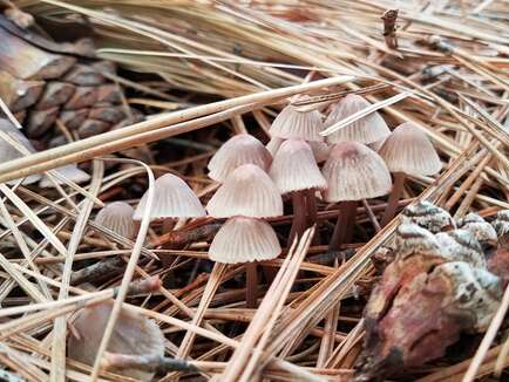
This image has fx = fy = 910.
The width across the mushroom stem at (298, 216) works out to 0.1 inches.
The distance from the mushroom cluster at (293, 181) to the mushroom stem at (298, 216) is 0.7 inches.
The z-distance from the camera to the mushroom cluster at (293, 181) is 8.2 inches.
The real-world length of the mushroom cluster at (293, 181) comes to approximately 3.0 inches.
